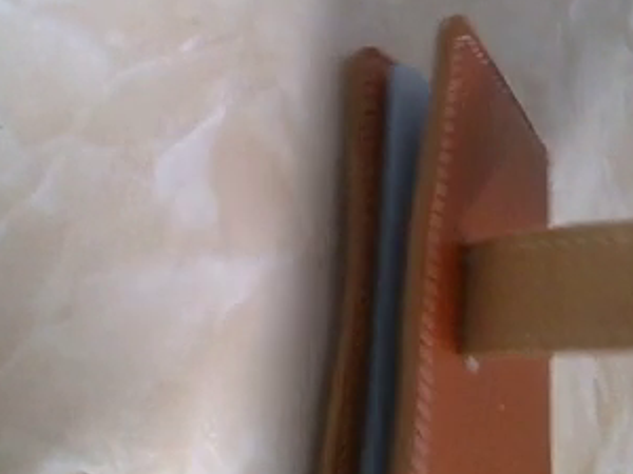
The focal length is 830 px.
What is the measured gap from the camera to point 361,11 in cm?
17.9

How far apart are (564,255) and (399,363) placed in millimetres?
36

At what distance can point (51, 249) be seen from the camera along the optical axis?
110 mm

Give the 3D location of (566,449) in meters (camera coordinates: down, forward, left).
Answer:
(0.059, 0.235, -0.069)

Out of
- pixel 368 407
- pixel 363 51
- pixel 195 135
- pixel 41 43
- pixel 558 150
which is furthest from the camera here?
pixel 558 150

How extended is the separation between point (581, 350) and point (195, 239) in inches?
2.64

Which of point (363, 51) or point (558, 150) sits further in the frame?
point (558, 150)

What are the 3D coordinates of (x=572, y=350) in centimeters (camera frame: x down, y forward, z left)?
(1.9, 14.3, -4.3)

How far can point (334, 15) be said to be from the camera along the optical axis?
0.170 meters

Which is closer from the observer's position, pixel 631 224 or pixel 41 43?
pixel 41 43

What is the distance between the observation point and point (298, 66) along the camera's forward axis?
0.159 meters

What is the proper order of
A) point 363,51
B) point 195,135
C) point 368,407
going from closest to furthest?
1. point 195,135
2. point 368,407
3. point 363,51

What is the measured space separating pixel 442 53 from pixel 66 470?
9.8 cm

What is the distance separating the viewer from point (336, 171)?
164mm

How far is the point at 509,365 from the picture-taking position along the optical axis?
0.578ft

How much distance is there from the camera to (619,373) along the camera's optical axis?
0.904ft

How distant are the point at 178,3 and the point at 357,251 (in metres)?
0.059

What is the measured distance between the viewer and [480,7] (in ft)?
0.741

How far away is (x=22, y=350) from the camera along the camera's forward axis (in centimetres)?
10.4

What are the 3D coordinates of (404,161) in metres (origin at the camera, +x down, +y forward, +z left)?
(-0.016, 0.175, -0.018)

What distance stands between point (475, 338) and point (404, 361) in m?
0.017

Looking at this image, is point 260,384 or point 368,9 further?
point 368,9

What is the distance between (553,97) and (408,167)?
0.337ft
